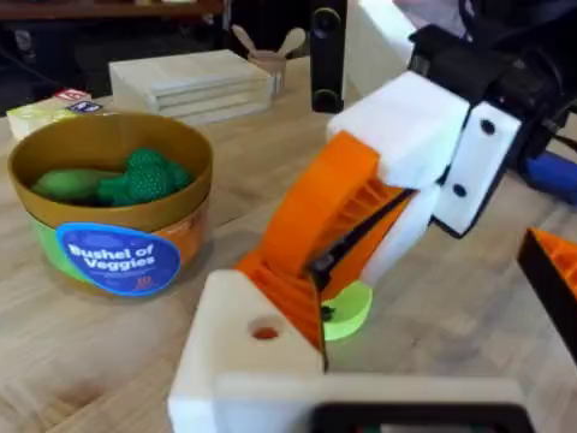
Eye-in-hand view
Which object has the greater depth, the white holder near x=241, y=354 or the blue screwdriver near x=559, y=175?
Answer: The blue screwdriver
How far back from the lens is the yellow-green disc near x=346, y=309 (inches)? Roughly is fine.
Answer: About 13 inches
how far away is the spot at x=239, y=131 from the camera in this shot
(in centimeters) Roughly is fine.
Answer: About 60 centimeters
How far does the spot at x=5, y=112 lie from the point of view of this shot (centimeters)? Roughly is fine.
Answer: About 206 centimeters
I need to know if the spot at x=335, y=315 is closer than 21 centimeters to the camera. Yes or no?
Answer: No
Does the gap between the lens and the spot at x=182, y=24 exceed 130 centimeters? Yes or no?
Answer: Yes
